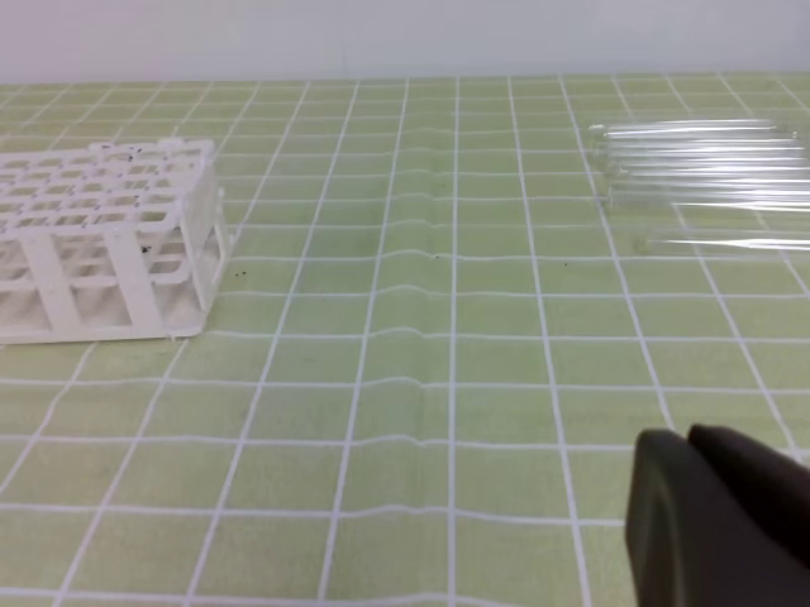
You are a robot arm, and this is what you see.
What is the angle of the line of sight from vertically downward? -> around 56 deg
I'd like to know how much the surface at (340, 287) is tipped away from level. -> around 0 deg
